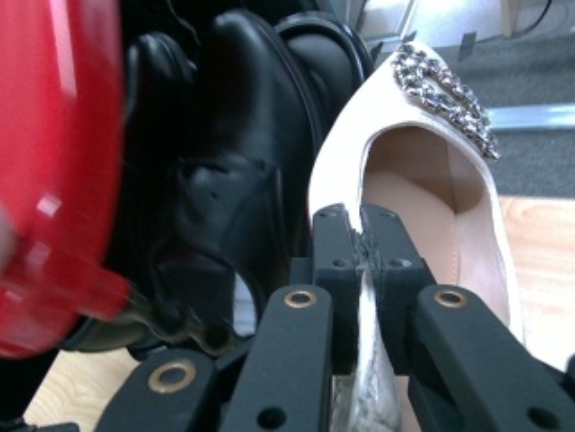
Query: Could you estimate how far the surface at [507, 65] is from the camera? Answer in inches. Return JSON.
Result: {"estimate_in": 50.2}
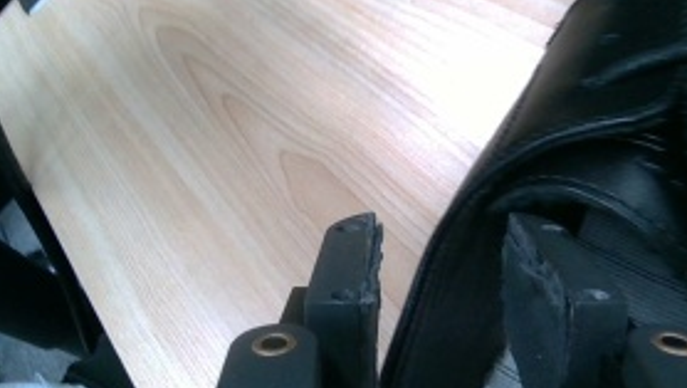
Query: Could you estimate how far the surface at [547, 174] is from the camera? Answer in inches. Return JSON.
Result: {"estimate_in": 3.6}
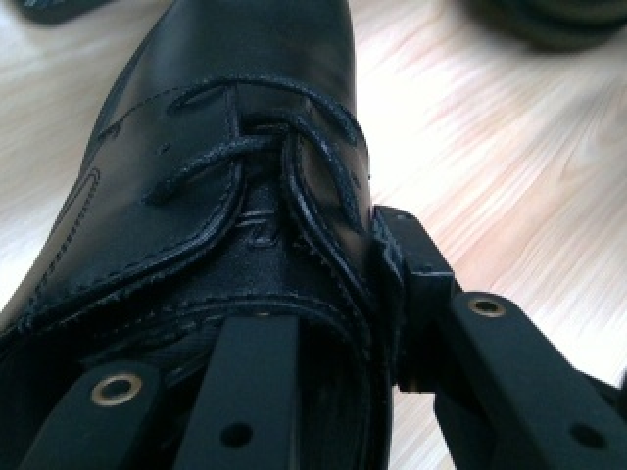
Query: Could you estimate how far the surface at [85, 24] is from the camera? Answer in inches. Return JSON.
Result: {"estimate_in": 8.1}
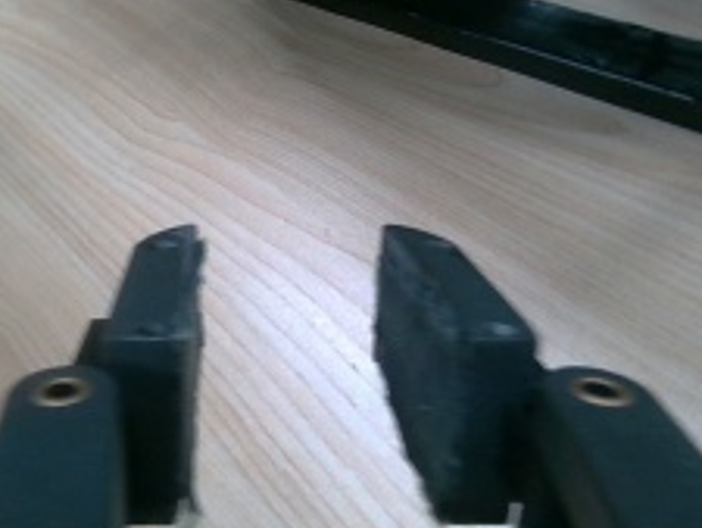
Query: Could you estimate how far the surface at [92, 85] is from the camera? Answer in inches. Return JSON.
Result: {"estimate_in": 13.2}
